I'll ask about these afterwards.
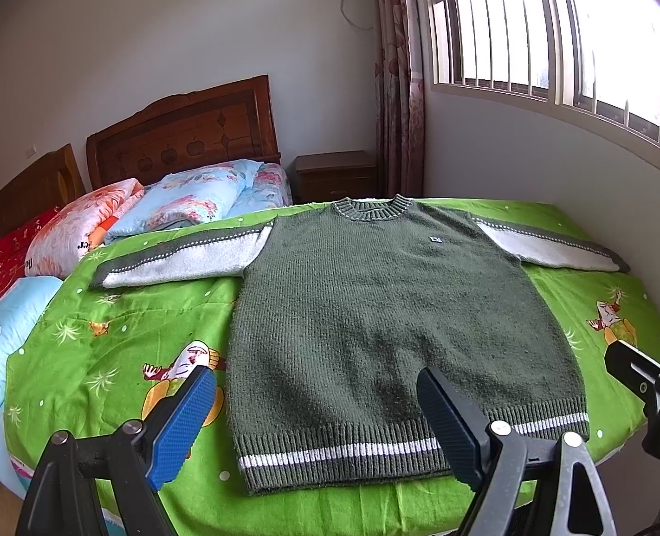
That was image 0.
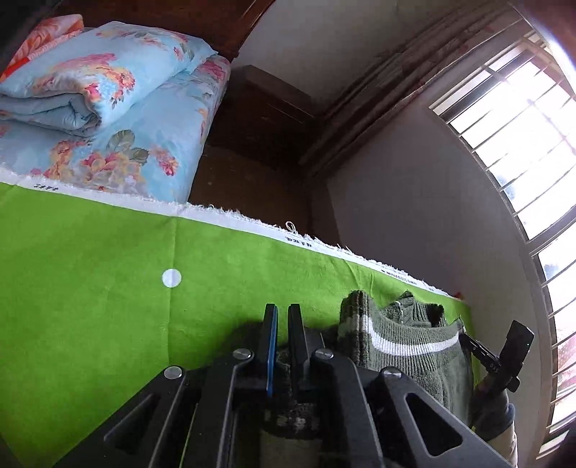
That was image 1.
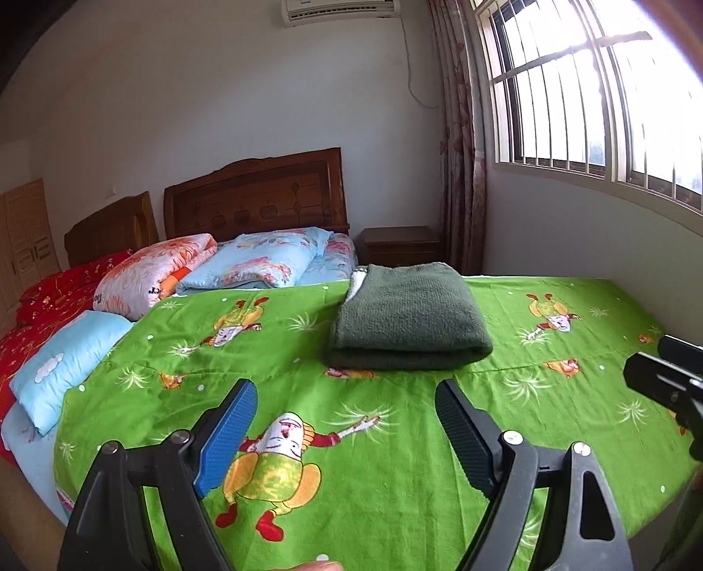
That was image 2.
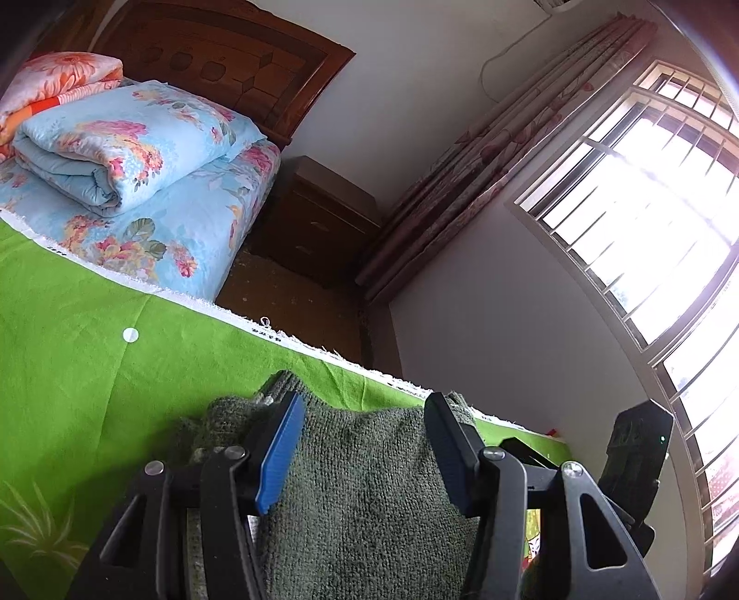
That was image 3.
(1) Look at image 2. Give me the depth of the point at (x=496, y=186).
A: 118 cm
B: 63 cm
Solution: A
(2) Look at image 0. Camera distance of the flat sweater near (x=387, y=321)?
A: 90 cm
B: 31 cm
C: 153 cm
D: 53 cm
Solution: B
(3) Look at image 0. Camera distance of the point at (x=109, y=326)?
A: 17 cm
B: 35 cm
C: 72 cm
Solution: B
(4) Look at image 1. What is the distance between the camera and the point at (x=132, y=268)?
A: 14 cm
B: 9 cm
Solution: B
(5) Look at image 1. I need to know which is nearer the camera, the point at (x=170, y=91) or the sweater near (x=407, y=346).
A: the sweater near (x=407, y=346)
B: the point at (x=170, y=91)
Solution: A
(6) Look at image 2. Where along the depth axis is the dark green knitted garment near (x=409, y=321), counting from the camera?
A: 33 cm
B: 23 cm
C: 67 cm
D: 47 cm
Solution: A
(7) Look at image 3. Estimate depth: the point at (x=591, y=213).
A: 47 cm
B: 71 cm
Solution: B
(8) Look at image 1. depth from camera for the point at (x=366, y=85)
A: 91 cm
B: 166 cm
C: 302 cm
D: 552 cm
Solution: A
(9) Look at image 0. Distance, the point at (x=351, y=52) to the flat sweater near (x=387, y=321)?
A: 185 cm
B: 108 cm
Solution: A
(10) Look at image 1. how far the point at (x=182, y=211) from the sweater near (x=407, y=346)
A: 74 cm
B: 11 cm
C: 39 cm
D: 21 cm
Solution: D
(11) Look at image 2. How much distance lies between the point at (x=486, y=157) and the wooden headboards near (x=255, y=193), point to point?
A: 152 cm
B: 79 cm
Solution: A
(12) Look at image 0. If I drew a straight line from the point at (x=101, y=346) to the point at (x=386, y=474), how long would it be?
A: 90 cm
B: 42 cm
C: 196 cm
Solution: B
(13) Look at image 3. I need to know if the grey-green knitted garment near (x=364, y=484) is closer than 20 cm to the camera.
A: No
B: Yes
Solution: B
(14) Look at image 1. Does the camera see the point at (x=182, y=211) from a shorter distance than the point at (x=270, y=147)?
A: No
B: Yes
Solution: B
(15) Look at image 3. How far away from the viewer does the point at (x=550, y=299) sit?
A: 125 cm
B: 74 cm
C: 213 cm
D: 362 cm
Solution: B
